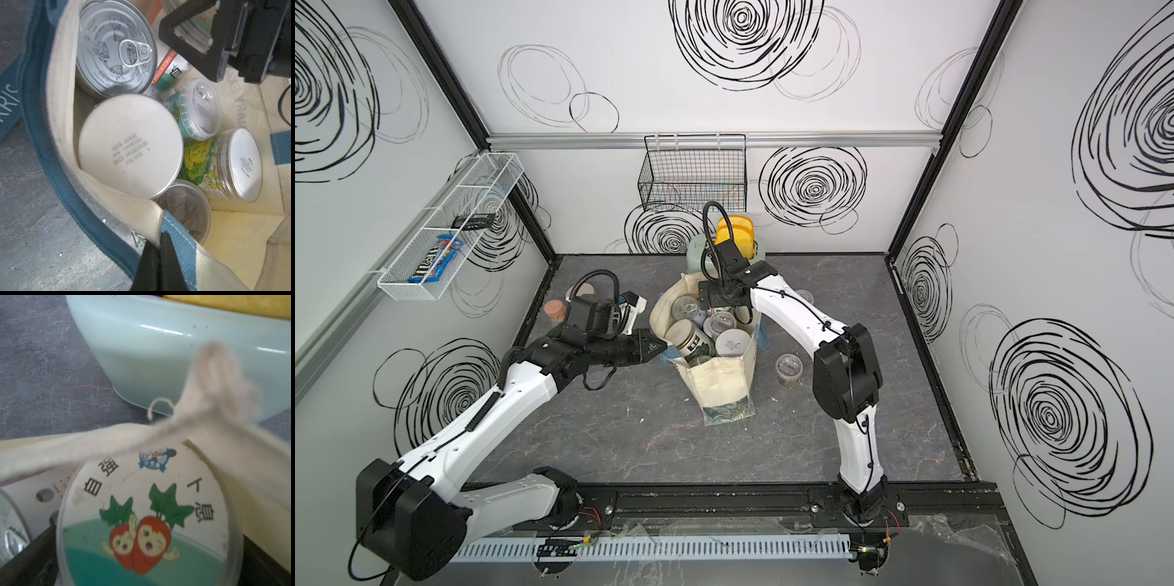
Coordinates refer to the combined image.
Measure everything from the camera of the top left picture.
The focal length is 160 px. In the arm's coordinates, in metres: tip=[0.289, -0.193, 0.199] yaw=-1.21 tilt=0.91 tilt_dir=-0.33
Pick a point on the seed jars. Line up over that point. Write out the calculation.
Seed jars: at (130, 145)
Where the gripper would land: (74, 203)
Offset right in the image: about -0.002 m
Offset up in the image: about 0.056 m
Image right, in the arm's axes = (cos(yaw), sin(yaw)) = (cos(-1.21), sin(-1.21)) = (0.353, -0.936)
Image up, in the arm's axes = (-sin(yaw), cos(yaw)) = (0.936, 0.353)
Move = offset right * image right + offset up * image up = -0.002 * (0.353, -0.936) + 0.056 * (0.936, 0.353) = (0.052, 0.022) m
New position = tip + move = (0.289, -0.193) + (0.052, 0.022) = (0.341, -0.171) m
Distance to move = sqrt(0.052^2 + 0.022^2) = 0.056 m
Lined up already (within 0.02 m)? 0.056 >= 0.02, so no
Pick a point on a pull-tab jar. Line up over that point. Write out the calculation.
Pull-tab jar: at (114, 50)
Where the gripper would land: (74, 203)
Offset right in the image: about -0.014 m, after correcting for the viewing angle (in raw pixels, the point is right of the landing spot)
Offset up in the image: about 0.137 m
Image right, in the arm's axes = (cos(yaw), sin(yaw)) = (cos(-1.21), sin(-1.21)) = (0.353, -0.936)
Image up, in the arm's axes = (-sin(yaw), cos(yaw)) = (0.936, 0.353)
Move = offset right * image right + offset up * image up = -0.014 * (0.353, -0.936) + 0.137 * (0.936, 0.353) = (0.123, 0.061) m
New position = tip + move = (0.289, -0.193) + (0.123, 0.061) = (0.412, -0.132) m
Distance to move = sqrt(0.123^2 + 0.061^2) = 0.137 m
Lined up already (within 0.02 m)? 0.137 >= 0.02, so no
